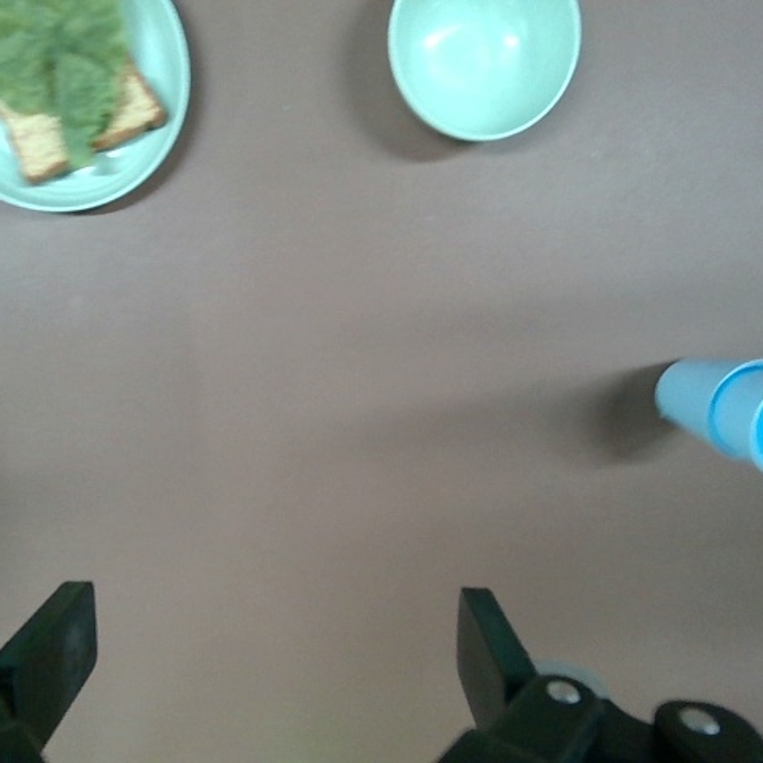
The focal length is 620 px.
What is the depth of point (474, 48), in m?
0.468
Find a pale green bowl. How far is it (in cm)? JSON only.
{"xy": [482, 67], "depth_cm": 47.1}
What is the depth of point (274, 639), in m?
0.568
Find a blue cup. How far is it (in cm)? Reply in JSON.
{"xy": [754, 409], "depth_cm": 42.1}
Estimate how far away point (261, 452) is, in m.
0.532
